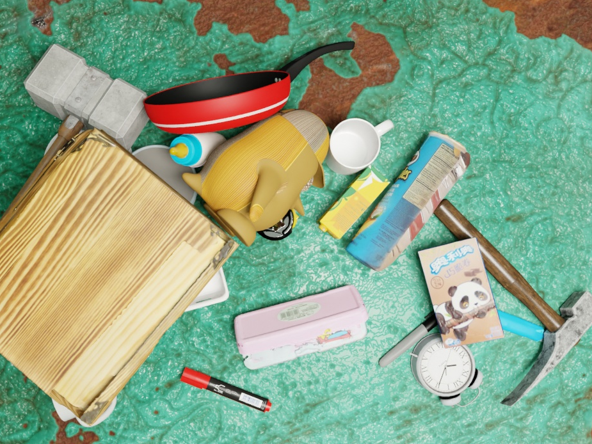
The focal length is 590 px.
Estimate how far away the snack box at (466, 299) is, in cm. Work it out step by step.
Edge pixels: (446, 244), (474, 342)
Actual size parallel to the image plane ≈ 15.3 cm
Size in pixels = √((474 − 446)² + (342 − 244)²) = 102 px
Distance from the camera = focal length × actual size / size in pixels = 590 × 15.3 / 102 = 88.5 cm
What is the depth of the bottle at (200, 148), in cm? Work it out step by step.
Edge pixels: (170, 144), (225, 141)
Actual size parallel to the image plane ≈ 8.0 cm
Size in pixels = √((225 − 170)² + (144 − 141)²) = 55 px
Distance from the camera = focal length × actual size / size in pixels = 590 × 8.0 / 55 = 85.8 cm
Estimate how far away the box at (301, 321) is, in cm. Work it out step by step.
Edge pixels: (237, 344), (366, 310)
Actual size parallel to the image plane ≈ 20.6 cm
Size in pixels = √((366 − 237)² + (344 − 310)²) = 133 px
Distance from the camera = focal length × actual size / size in pixels = 590 × 20.6 / 133 = 91.4 cm
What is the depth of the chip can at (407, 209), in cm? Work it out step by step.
Edge pixels: (456, 141), (365, 264)
Actual size parallel to the image plane ≈ 23.7 cm
Size in pixels = √((456 − 365)² + (264 − 141)²) = 153 px
Distance from the camera = focal length × actual size / size in pixels = 590 × 23.7 / 153 = 91.4 cm
